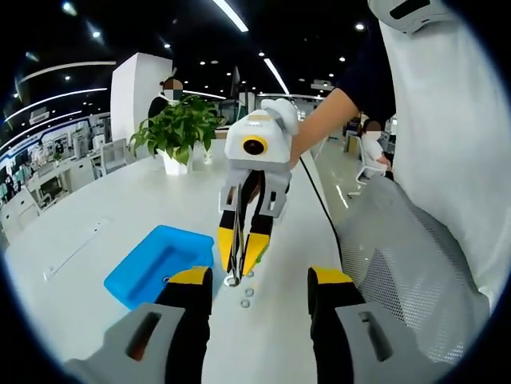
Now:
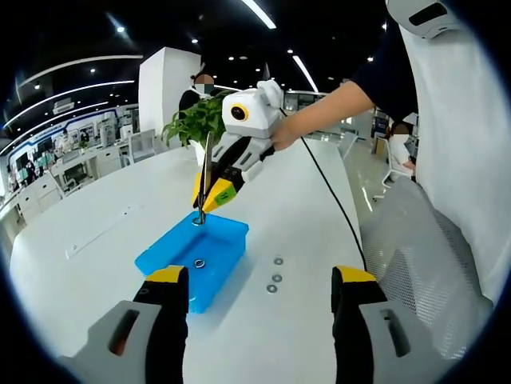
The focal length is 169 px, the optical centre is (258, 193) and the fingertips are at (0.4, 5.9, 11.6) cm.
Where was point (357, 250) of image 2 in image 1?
[336, 251]
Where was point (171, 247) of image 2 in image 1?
[139, 264]
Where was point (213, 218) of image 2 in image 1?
[178, 232]
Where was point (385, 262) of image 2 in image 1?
[366, 261]
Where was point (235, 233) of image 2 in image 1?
[201, 246]
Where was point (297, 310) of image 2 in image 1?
[273, 323]
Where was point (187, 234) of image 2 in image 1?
[154, 249]
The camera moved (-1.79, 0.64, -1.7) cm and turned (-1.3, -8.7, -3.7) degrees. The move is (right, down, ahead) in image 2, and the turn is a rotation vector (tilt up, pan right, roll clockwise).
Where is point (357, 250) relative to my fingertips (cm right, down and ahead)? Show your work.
In image 1: (336, 251)
Lens distortion: too large to triangulate
Depth by eye ≈ 28.5 cm
Right of the camera ≈ 19.8 cm
Down from the camera ≈ 11.3 cm
From the fingertips = (right, down, depth) - fingertips = (19.8, 11.3, 28.5) - (0.4, 5.9, 11.6) = (19.4, 5.4, 16.9) cm
Between the fingers? no
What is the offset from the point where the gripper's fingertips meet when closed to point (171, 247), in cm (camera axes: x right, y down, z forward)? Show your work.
In image 1: (139, 264)
Lens distortion: too large to triangulate
Depth by eye ≈ 25.7 cm
Right of the camera ≈ -15.3 cm
Down from the camera ≈ 9.4 cm
From the fingertips = (right, down, depth) - fingertips = (-15.3, 9.4, 25.7) - (0.4, 5.9, 11.6) = (-15.7, 3.5, 14.1) cm
Between the fingers? no
